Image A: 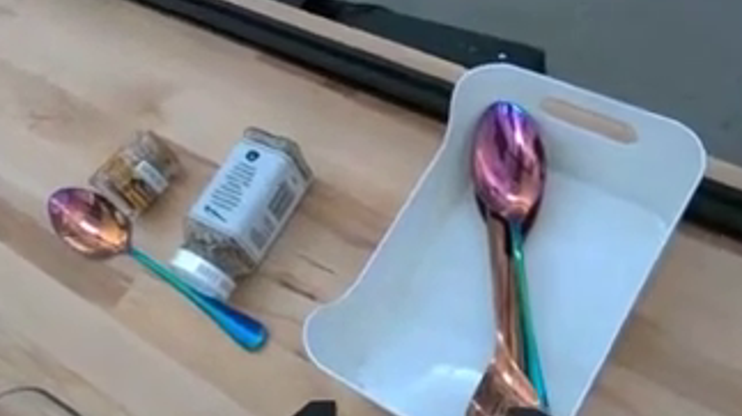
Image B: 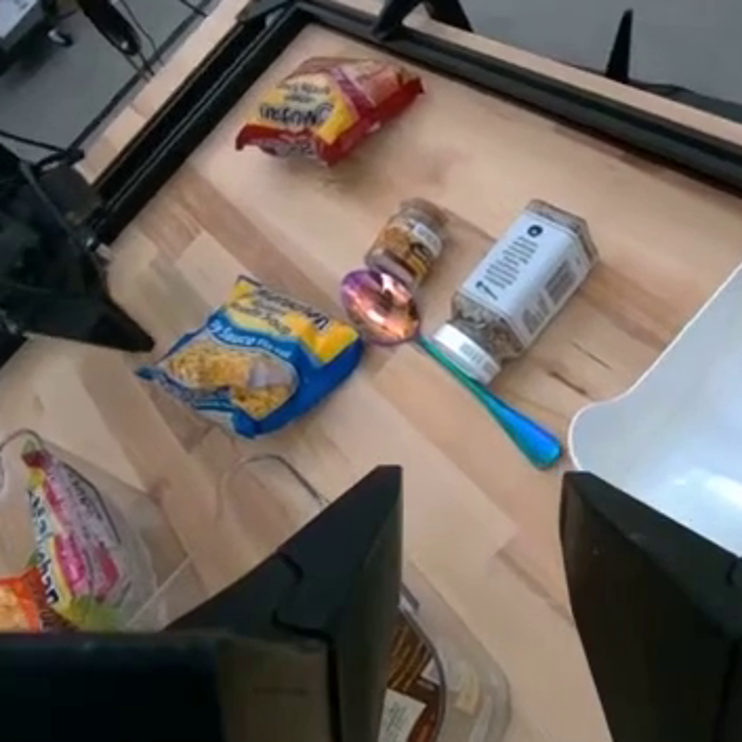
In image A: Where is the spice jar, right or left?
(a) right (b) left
b
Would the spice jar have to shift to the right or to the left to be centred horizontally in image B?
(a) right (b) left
b
